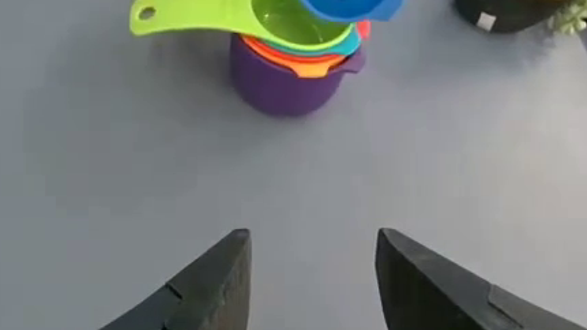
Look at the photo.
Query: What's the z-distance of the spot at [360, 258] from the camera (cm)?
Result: 26.4 cm
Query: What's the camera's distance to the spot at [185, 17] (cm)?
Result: 25.3 cm
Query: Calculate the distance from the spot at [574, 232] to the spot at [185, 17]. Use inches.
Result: 11.4 in
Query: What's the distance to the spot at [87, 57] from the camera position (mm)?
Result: 301 mm
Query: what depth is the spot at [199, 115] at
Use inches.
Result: 11.6 in
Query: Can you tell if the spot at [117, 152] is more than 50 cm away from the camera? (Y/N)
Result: N
